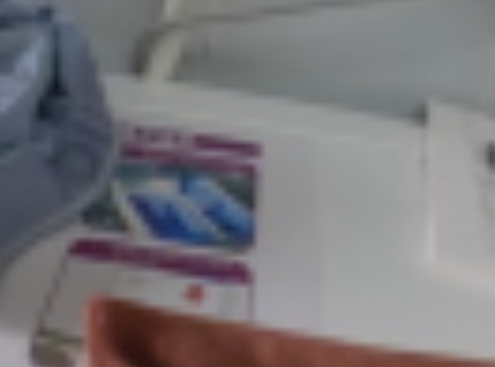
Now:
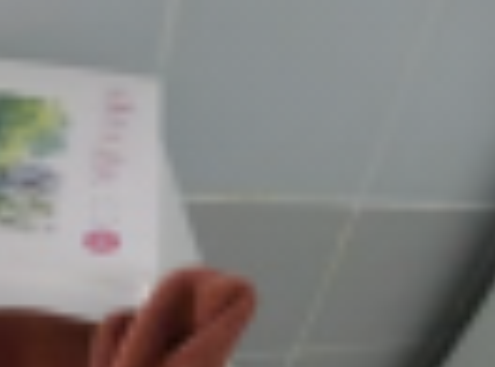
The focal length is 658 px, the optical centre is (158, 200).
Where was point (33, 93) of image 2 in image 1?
out of view
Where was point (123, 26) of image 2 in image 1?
out of view
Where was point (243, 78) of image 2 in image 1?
out of view
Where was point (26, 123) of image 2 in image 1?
out of view
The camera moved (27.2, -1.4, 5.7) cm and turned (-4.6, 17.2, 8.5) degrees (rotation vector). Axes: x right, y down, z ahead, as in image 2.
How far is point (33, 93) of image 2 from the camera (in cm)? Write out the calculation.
Match in image 1: out of view, so can't triangulate
Depth by eye ~ 36.8 cm
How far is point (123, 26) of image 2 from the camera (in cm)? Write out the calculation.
Match in image 1: out of view, so can't triangulate
Depth by eye ~ 42.7 cm
